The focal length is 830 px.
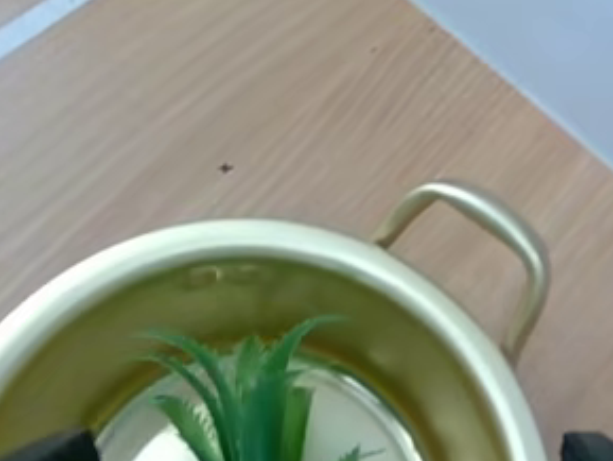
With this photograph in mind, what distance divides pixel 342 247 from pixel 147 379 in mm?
83

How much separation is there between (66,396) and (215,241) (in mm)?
63

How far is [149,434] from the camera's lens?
11.05 inches

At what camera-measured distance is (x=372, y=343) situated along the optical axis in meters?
0.254

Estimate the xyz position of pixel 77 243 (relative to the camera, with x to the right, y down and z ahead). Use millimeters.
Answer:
(-85, 5, 324)

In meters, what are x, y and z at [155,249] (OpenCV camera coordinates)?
(-0.042, 0.006, 0.243)

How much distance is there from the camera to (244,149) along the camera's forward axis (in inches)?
13.43

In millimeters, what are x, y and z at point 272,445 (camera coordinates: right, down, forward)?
(-9, 58, 227)

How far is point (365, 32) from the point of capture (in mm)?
366

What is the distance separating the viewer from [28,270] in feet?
1.046

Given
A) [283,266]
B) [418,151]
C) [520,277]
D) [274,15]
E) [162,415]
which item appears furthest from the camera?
[274,15]

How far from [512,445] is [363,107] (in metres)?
0.175

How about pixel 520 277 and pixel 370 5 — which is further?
pixel 370 5

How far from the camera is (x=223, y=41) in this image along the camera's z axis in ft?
1.191

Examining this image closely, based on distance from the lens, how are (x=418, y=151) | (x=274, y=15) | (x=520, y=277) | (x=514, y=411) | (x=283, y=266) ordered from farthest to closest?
(x=274, y=15) > (x=418, y=151) > (x=520, y=277) > (x=283, y=266) > (x=514, y=411)

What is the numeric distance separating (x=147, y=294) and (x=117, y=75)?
140mm

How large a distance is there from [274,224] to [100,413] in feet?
0.278

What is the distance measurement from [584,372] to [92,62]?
0.236m

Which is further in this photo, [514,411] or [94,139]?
[94,139]

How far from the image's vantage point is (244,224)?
0.807 feet

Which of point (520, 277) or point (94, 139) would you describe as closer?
point (520, 277)

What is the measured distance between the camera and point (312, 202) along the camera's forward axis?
33.1 cm

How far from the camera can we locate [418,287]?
0.235 meters
